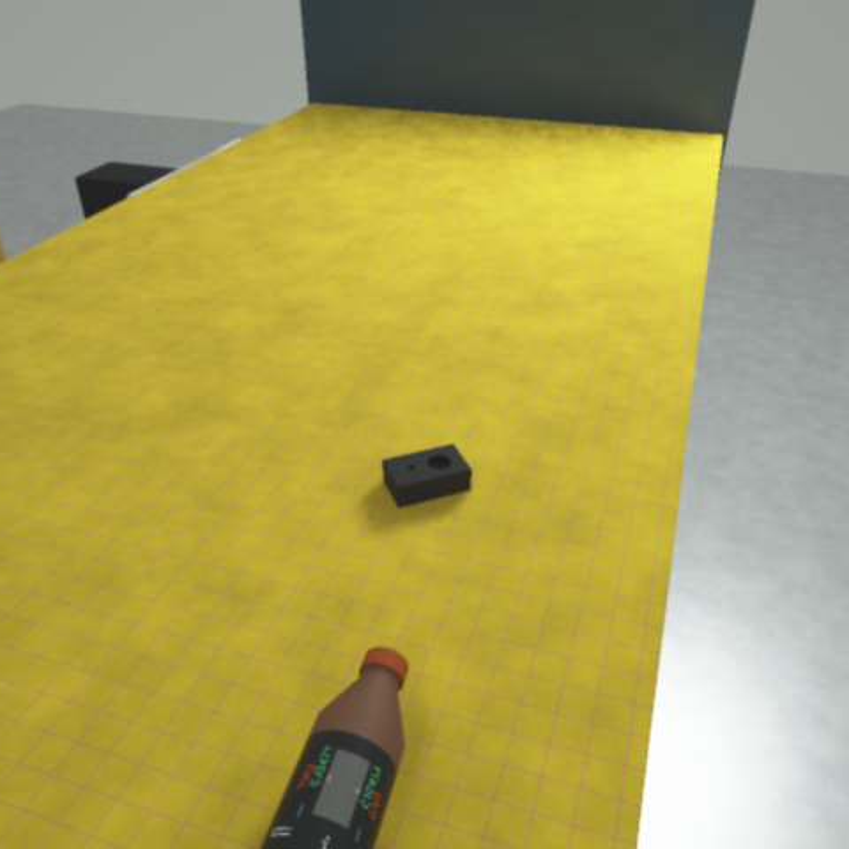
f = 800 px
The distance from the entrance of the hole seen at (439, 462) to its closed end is 7 mm.
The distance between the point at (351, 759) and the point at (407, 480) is 287 mm.
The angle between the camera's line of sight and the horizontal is 34 degrees.
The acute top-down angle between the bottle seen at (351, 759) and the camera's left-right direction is 75 degrees.
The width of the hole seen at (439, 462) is 21 mm.
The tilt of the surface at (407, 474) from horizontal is 2 degrees.
